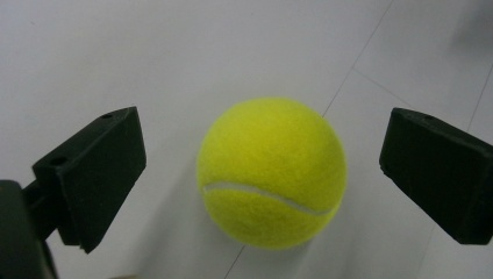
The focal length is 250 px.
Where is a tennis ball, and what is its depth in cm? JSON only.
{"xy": [271, 162], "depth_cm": 8.6}
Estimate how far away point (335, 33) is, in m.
0.20
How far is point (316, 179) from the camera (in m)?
0.09
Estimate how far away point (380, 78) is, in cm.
18.6
